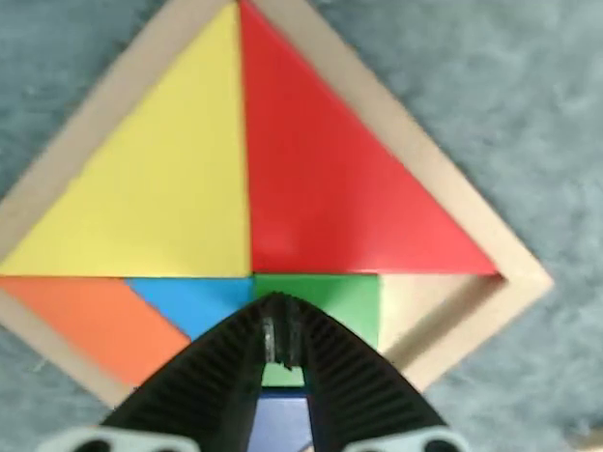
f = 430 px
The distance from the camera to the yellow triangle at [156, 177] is 4 in.
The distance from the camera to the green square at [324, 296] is 5 in.
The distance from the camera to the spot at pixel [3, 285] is 5 in.
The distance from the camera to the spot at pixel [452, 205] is 4 in.
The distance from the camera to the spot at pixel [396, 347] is 5 in.
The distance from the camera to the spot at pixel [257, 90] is 4 in.
